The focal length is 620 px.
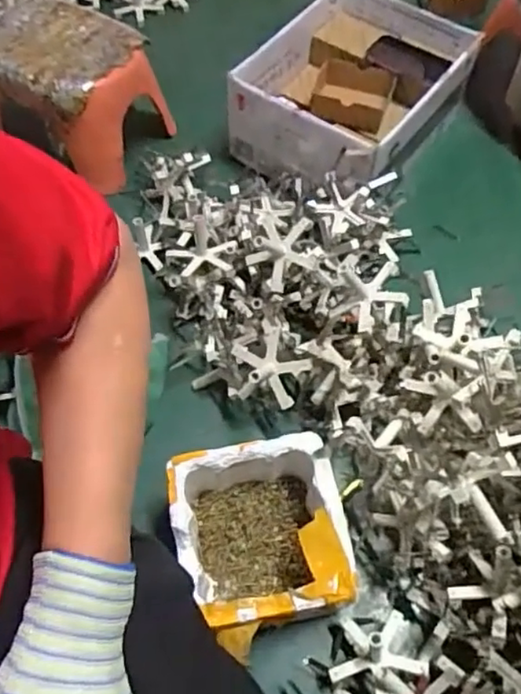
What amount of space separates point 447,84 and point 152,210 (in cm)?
54.3

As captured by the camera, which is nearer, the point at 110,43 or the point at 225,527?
the point at 225,527

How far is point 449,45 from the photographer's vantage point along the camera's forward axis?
43.87 inches

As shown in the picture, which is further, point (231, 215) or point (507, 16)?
point (507, 16)

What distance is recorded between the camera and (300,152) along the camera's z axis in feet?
3.468

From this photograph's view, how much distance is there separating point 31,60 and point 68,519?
0.962m

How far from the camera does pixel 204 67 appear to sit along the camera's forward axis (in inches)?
50.03

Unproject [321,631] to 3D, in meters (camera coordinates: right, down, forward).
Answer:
(0.077, 0.357, 0.785)

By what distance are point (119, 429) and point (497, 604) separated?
1.605 feet

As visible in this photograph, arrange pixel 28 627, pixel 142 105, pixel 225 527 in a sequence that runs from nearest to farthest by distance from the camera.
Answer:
pixel 28 627, pixel 225 527, pixel 142 105

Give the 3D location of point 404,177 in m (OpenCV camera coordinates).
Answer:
(0.260, -0.306, 1.135)

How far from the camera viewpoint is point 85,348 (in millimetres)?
367

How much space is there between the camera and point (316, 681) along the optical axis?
756mm

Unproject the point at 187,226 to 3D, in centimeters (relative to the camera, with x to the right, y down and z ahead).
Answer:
(-12.0, -19.8, 102.4)

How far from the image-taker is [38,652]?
1.001ft

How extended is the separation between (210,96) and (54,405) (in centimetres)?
105.2

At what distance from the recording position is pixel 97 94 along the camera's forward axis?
103.5 centimetres

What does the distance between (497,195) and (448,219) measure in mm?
103

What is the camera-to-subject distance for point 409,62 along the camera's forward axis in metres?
1.134

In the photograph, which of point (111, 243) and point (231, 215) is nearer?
point (111, 243)

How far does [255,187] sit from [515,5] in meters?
0.573

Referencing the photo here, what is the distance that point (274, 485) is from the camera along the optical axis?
825 millimetres

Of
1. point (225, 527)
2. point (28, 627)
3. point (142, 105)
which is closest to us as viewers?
point (28, 627)
